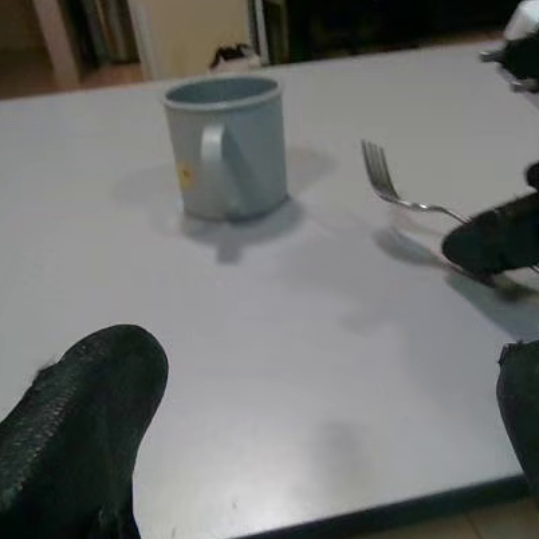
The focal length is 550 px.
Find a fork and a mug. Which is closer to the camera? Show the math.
Fork: pixel (374, 154), depth ≈ 38.5 cm
Mug: pixel (224, 121), depth ≈ 32.8 cm
Depths: 32.8 < 38.5
Answer: mug
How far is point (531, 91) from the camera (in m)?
0.20
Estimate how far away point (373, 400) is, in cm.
23.2
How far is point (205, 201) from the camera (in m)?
0.36
